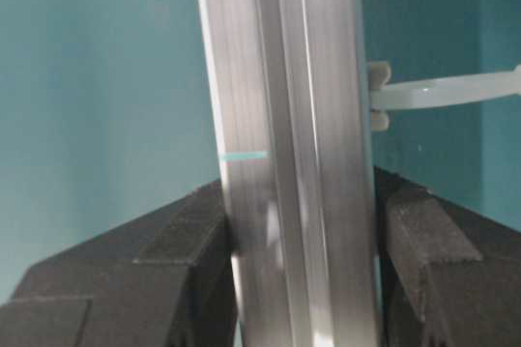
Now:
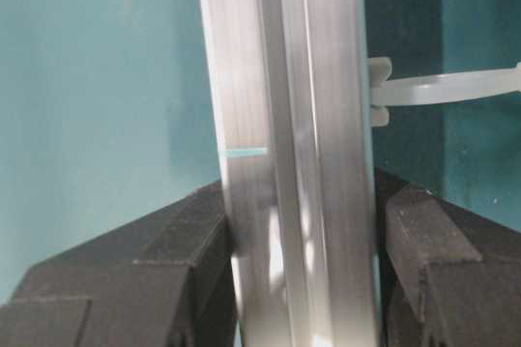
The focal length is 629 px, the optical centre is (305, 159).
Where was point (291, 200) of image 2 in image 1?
moved
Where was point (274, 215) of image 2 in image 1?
moved
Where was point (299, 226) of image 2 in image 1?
moved
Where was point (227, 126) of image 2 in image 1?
moved
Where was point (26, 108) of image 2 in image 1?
[83, 62]
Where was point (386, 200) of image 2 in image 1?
on the gripper
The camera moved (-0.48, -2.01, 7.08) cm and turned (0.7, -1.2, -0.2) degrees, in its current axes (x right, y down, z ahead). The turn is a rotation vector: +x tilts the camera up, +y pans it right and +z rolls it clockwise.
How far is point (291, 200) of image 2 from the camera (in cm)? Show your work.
In image 1: it moved, so can't triangulate
Depth ≈ 11.4 cm
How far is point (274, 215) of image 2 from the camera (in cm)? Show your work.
In image 1: it moved, so can't triangulate
Depth ≈ 11.4 cm
